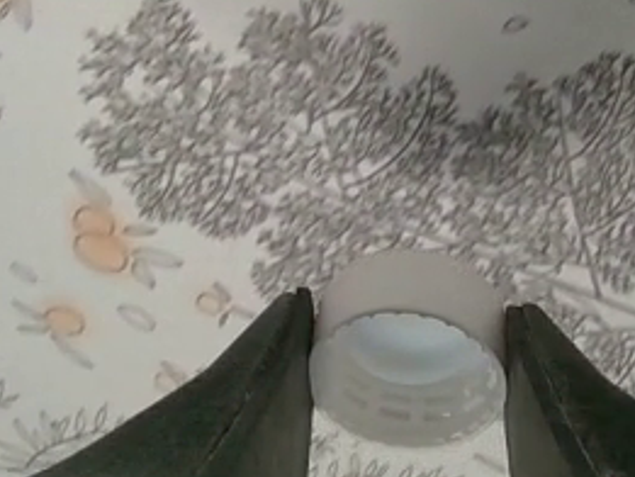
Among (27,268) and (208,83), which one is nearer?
(208,83)

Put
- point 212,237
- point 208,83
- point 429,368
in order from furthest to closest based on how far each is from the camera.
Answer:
point 212,237, point 208,83, point 429,368

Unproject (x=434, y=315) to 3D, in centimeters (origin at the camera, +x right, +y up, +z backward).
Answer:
(1.7, -1.1, -13.8)

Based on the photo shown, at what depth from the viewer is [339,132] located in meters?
0.172

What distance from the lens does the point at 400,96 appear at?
0.539ft

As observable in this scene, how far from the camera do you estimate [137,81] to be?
175 mm

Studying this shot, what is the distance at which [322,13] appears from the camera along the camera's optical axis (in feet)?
0.520

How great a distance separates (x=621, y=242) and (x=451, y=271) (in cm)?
4.6

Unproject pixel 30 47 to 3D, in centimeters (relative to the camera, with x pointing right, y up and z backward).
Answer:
(-5.1, 3.4, -17.6)

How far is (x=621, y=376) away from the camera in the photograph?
0.191m

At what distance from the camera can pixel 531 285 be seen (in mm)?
182

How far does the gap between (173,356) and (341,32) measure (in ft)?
0.295

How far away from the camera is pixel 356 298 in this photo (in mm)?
143

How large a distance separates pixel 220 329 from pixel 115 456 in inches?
4.79

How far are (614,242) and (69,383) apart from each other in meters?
0.130

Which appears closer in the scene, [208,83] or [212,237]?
[208,83]

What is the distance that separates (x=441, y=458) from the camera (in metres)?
0.217

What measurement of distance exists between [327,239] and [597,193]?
53mm

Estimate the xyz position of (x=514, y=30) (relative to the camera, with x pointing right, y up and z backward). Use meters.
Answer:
(0.032, 0.034, -0.152)

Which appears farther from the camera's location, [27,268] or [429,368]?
[27,268]

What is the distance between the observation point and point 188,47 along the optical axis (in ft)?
0.553

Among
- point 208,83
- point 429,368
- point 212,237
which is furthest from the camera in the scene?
point 212,237
